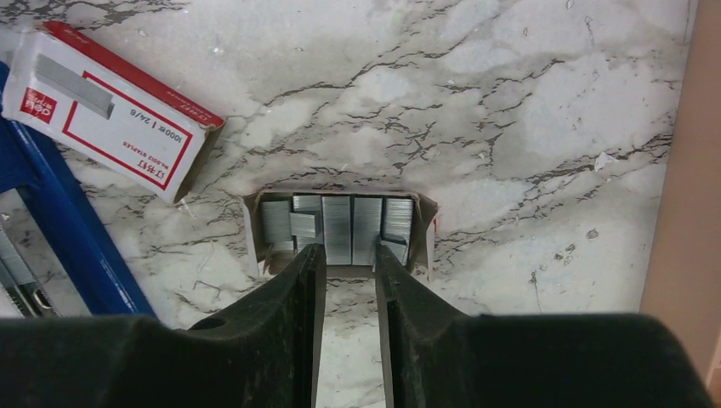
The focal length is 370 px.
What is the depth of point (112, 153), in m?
0.142
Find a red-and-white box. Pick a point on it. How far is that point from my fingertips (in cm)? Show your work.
Where the fingertips would meet: at (349, 252), depth ~ 14.9 cm
Red-and-white box: at (78, 93), depth ~ 13.4 cm
Ahead = object depth - fingertip depth = 13.4 - 14.9 = -1.5 cm
Right of the fingertips ~ -9.9 cm
Down from the fingertips ~ -6.0 cm
Straight-line distance = sqrt(ahead**2 + right**2 + down**2) = sqrt((-1.5)**2 + (-9.9)**2 + (-6.0)**2) = 11.7 cm
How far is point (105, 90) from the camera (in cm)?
13.4
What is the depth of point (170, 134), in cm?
14.1
